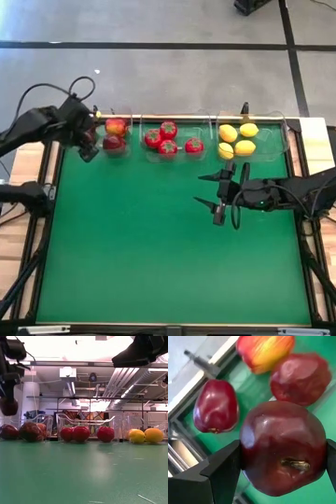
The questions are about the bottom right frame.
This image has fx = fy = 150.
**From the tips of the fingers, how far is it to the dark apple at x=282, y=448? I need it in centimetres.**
2.4 cm.

